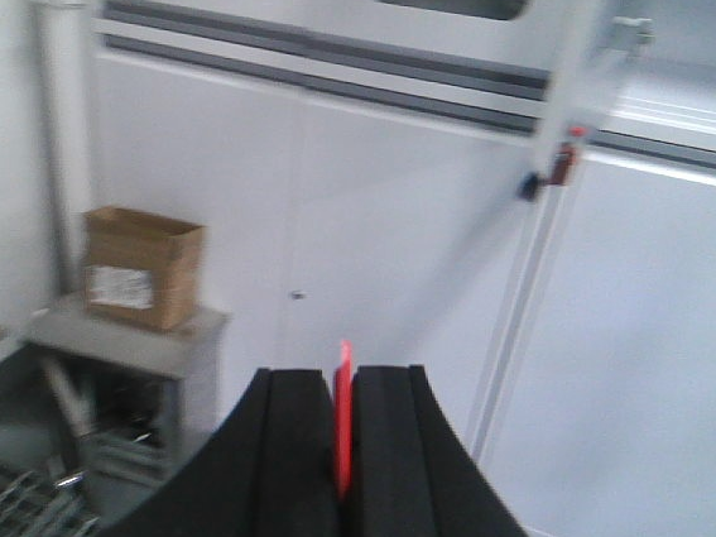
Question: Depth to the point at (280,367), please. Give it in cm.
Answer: 131.5 cm

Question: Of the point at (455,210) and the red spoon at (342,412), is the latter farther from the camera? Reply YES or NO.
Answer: NO

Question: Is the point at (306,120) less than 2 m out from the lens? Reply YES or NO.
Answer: YES

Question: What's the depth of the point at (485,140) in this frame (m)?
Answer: 0.977 m

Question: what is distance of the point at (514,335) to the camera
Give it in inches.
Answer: 43.8 in

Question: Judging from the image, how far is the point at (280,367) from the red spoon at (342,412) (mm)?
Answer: 1243 mm

